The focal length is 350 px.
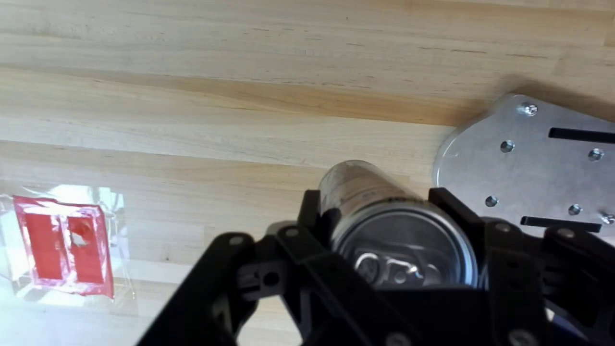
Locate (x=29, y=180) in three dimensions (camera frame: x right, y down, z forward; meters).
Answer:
(-0.386, 0.009, 0.487)

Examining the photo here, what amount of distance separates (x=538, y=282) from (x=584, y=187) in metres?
0.431

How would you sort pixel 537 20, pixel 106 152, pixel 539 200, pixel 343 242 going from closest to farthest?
pixel 343 242 → pixel 537 20 → pixel 539 200 → pixel 106 152

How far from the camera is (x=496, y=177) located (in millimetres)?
425

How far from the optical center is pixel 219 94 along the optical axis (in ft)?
1.412

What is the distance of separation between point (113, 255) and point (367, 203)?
0.512m

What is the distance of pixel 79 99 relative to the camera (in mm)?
443

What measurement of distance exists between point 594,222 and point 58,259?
2.423ft

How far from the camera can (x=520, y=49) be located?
39.4cm

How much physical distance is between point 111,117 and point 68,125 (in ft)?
0.198

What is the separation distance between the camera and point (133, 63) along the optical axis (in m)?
0.424

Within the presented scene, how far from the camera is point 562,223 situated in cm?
44.1

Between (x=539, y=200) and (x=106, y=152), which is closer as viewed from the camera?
(x=539, y=200)

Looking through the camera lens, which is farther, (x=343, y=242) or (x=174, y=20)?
(x=174, y=20)

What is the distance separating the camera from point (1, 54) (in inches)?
16.90

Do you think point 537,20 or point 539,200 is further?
point 539,200

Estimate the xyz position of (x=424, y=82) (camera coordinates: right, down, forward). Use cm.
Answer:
(13.4, -10.7, 41.2)

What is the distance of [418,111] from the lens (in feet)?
1.389

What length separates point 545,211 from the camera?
0.437m

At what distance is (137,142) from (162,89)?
8.0 centimetres

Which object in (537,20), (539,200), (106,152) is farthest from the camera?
(106,152)

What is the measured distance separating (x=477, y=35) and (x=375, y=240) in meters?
0.360

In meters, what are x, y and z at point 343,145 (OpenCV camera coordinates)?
(0.042, -0.036, 0.444)
